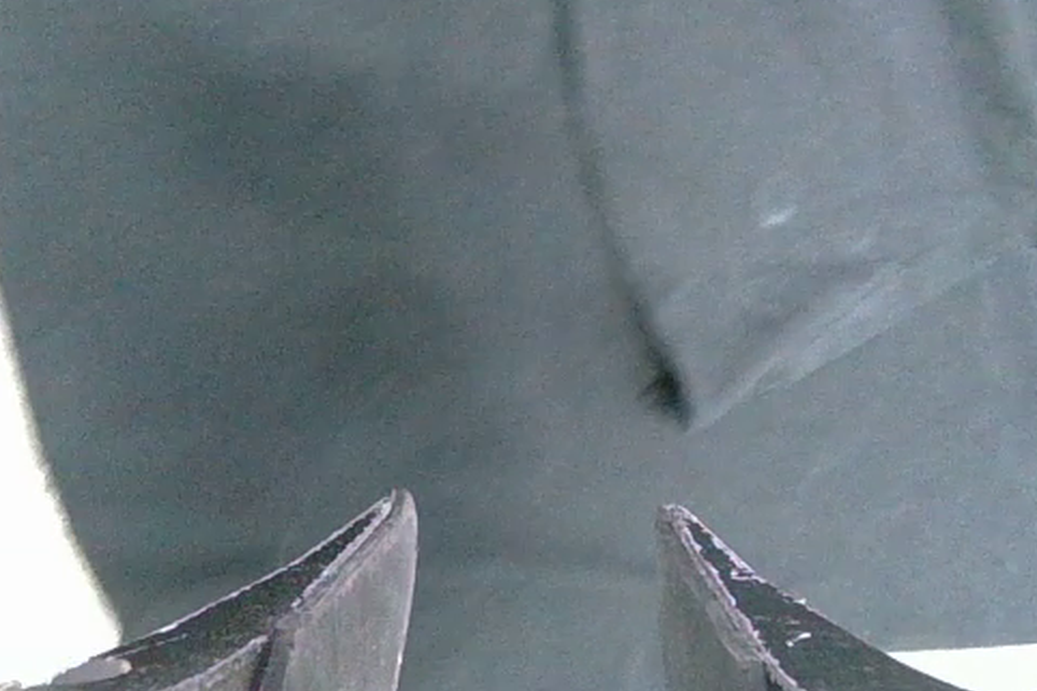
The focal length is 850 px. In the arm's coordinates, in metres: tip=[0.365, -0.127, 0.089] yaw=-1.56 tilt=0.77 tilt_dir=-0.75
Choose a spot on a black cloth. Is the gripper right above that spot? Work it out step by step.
Black cloth: at (820, 227)
Spot straight below the gripper: (373, 402)
Offset right in the image ≈ 0.149 m
Offset up in the image ≈ 0.035 m
Image right, in the arm's axes = (cos(yaw), sin(yaw)) = (cos(-1.56), sin(-1.56)) = (0.011, -1.000)
Image up, in the arm's axes = (-sin(yaw), cos(yaw)) = (1.000, 0.011)
Move = offset right × image right + offset up × image up = 0.149 × (0.011, -1.000) + 0.035 × (1.000, 0.011) = (0.037, -0.149) m
Goal = tip + move = (0.365, -0.127) + (0.037, -0.149) = (0.402, -0.276) m
Distance to move = √(0.037² + (-0.149)²) = 0.154 m
Lined up (within 0.02 m)? 0.154 ≥ 0.02, so no
